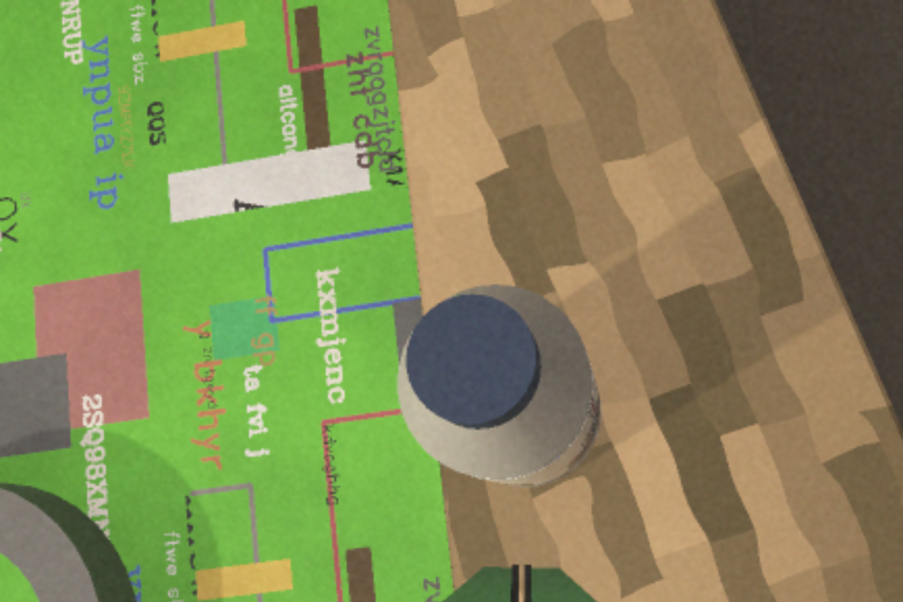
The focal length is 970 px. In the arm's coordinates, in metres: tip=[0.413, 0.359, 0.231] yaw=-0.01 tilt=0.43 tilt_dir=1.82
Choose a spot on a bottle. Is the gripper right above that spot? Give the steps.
Bottle: pixel (501, 387)
Where the gripper would land: (587, 552)
Offset right in the image: about -0.014 m
Offset up in the image: about 0.041 m
Image right, in the arm's axes = (cos(yaw), sin(yaw)) = (cos(-0.01), sin(-0.01)) = (1.000, -0.010)
Image up, in the arm's axes = (-sin(yaw), cos(yaw)) = (0.010, 1.000)
Move = offset right * image right + offset up * image up = -0.014 * (1.000, -0.010) + 0.041 * (0.010, 1.000) = (-0.014, 0.041) m
Goal = tip + move = (0.413, 0.359) + (-0.014, 0.041) = (0.399, 0.400) m
Distance to move = sqrt((-0.014)^2 + 0.041^2) = 0.043 m
Lined up (within 0.02 m)? 0.043 >= 0.02, so no
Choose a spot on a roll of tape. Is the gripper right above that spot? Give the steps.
Roll of tape: pixel (59, 573)
Where the gripper would land: (587, 552)
Offset right in the image: about -0.173 m
Offset up in the image: about -0.009 m
Image right, in the arm's axes = (cos(yaw), sin(yaw)) = (cos(-0.01), sin(-0.01)) = (1.000, -0.010)
Image up, in the arm's axes = (-sin(yaw), cos(yaw)) = (0.010, 1.000)
Move = offset right * image right + offset up * image up = -0.173 * (1.000, -0.010) + (-0.009) * (0.010, 1.000) = (-0.173, -0.007) m
Goal = tip + move = (0.413, 0.359) + (-0.173, -0.007) = (0.240, 0.352) m
Distance to move = sqrt((-0.173)^2 + (-0.007)^2) = 0.173 m
Lined up (within 0.02 m)? 0.173 >= 0.02, so no
